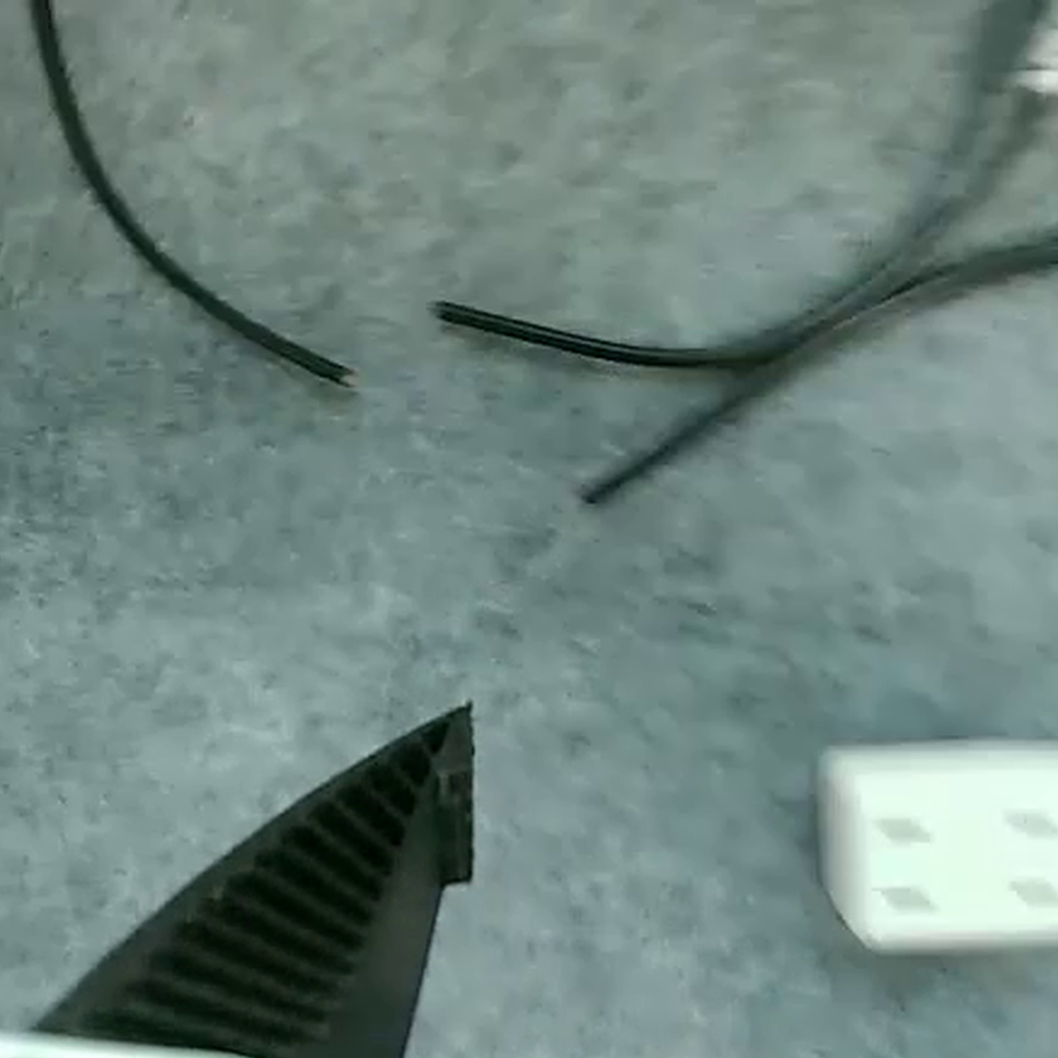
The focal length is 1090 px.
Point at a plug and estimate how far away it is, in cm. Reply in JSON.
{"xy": [962, 846], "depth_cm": 18.5}
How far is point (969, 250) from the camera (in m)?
0.20
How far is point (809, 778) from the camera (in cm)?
20.7
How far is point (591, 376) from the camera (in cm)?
21.0
